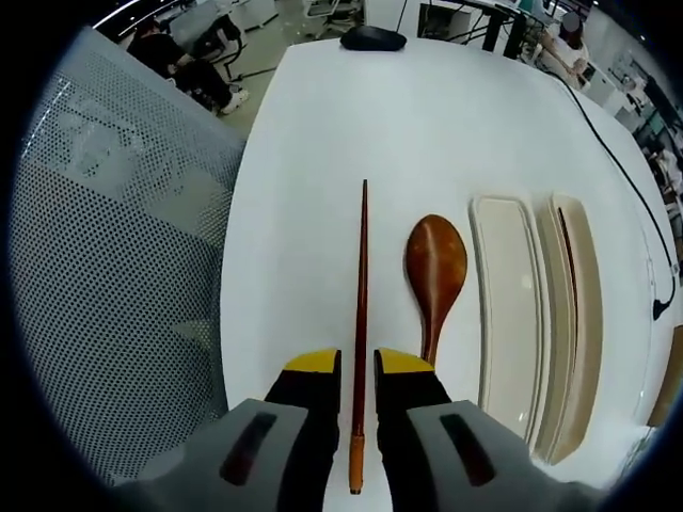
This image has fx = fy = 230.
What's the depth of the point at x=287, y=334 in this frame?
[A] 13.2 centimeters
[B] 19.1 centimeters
[A] 13.2 centimeters
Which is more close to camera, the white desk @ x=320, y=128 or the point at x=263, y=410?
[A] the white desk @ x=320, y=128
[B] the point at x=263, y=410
[B] the point at x=263, y=410
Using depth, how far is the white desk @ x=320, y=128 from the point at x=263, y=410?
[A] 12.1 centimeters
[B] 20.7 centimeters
[B] 20.7 centimeters
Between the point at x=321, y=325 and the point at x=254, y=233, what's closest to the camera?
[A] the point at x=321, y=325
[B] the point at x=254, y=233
[A] the point at x=321, y=325
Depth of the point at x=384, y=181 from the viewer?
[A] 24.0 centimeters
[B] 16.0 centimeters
[B] 16.0 centimeters
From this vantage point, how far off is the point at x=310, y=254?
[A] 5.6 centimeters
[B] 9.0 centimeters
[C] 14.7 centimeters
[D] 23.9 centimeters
[C] 14.7 centimeters
